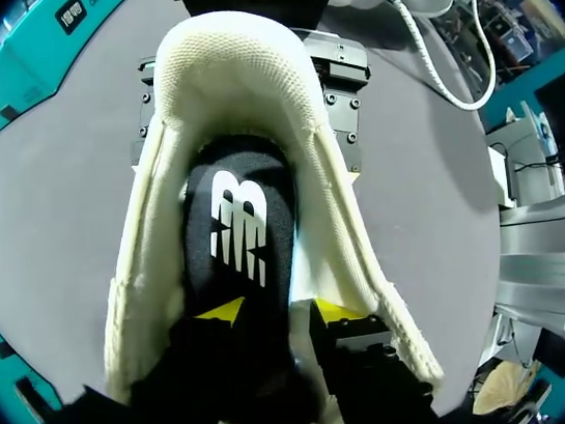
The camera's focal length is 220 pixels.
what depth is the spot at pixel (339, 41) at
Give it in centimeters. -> 8.8 centimeters
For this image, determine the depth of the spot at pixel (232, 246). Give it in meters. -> 0.105 meters
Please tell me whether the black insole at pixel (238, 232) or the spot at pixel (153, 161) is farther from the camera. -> the black insole at pixel (238, 232)
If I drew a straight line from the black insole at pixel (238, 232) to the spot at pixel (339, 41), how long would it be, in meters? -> 0.114 meters
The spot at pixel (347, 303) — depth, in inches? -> 3.4 inches
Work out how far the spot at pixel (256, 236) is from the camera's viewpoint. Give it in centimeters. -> 10.7 centimeters
